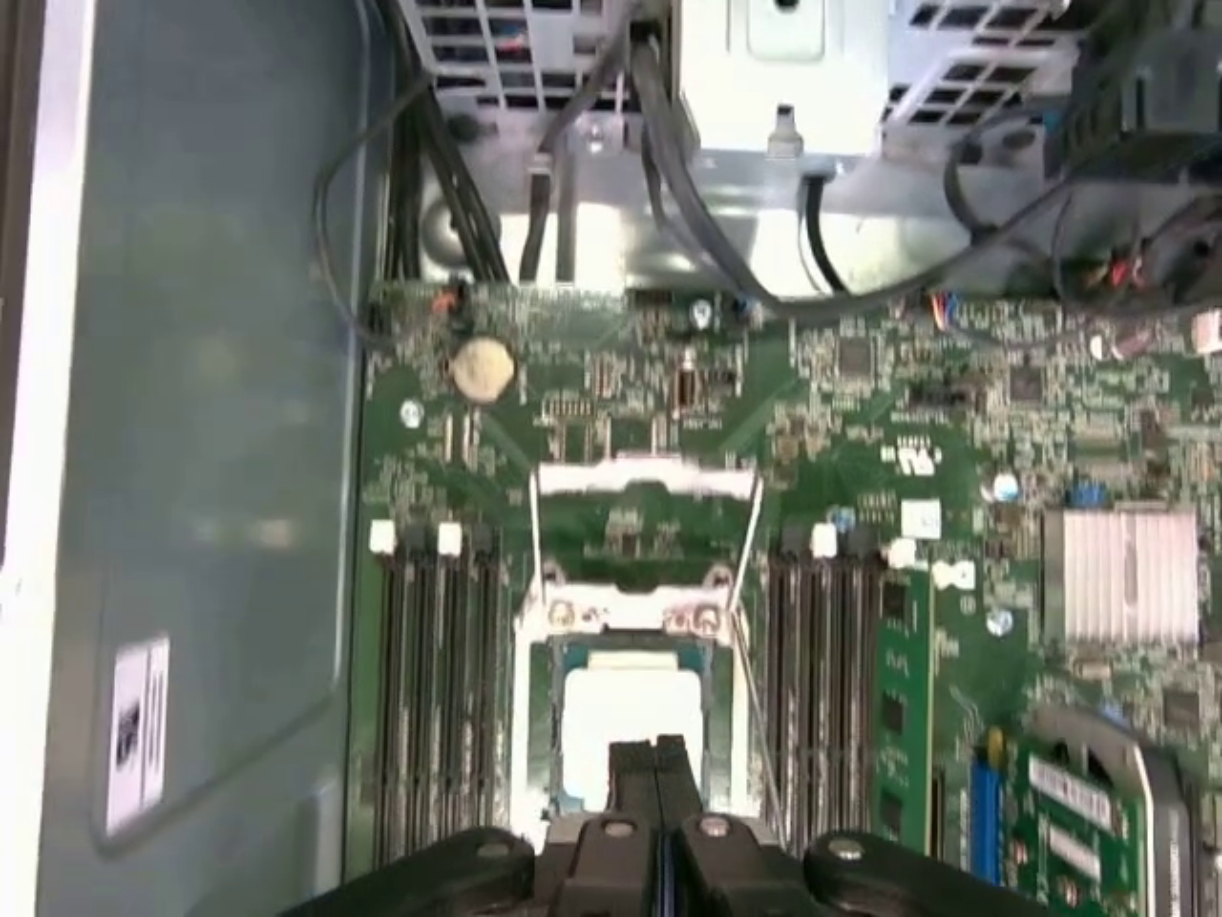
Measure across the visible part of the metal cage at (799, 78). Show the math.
True size: about 4.8 cm
Endpoints: (678, 78), (886, 78)
Apparent size = 886 - 678 = 208 px
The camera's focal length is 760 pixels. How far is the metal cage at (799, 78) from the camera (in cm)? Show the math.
Distance from the camera = focal length * true size / apparent size = 760 * 4.8 / 208 = 17.5 cm
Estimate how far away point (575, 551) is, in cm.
24.6
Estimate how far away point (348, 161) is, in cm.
23.1
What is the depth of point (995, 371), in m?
0.252
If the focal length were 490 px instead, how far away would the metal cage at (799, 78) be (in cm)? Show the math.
Distance from the camera = focal length * true size / apparent size = 490 * 4.8 / 208 = 11.3 cm
